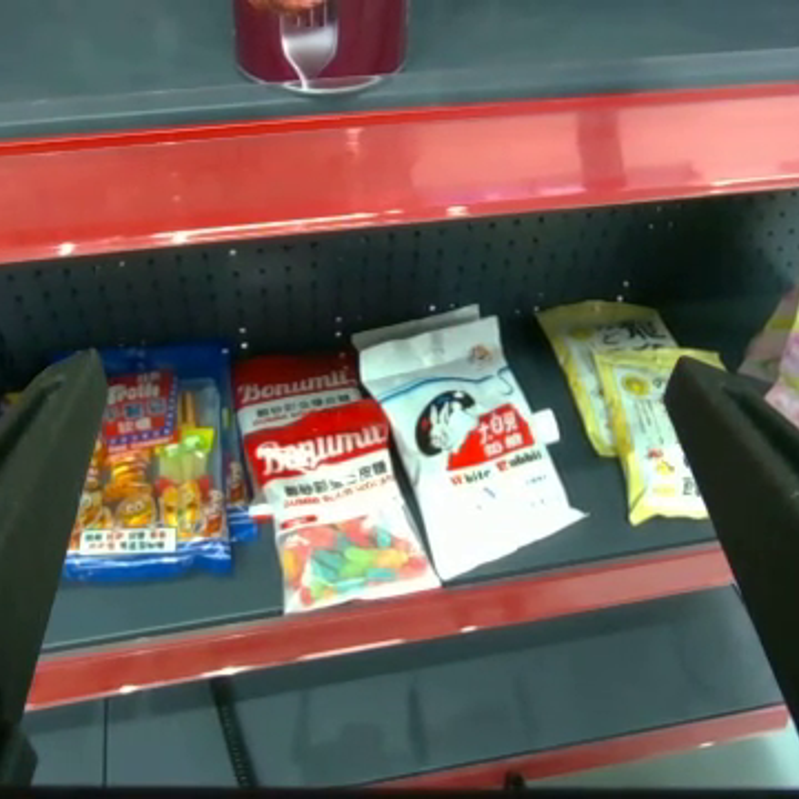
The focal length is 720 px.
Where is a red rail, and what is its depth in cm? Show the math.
Location: (294, 189)
Opposite edges: (332, 118), (340, 228)
Apparent span = sqrt((340 - 332)^2 + (228 - 118)^2) = 110 px
Actual span ≈ 3.8 cm
Depth = focal length * actual span / apparent span = 720 * 3.8 / 110 = 24.9 cm
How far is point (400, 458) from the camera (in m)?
0.638
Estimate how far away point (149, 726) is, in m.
0.883
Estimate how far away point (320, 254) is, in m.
0.677
